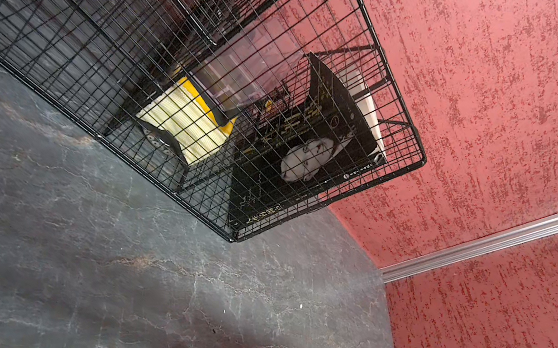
* **which farther point x=403, y=322 vs point x=460, y=154:** point x=403, y=322
* **true distance point x=437, y=147 to point x=190, y=280:** 0.55 meters
* **point x=247, y=325 depth:** 0.36 meters
* **distance point x=227, y=241 to point x=460, y=154:** 0.53 meters
* **distance point x=247, y=325 to point x=122, y=232:** 0.17 meters
* **point x=437, y=147 distance from viewpoint:** 0.63 meters
* **point x=227, y=241 camera depth:** 0.39 meters
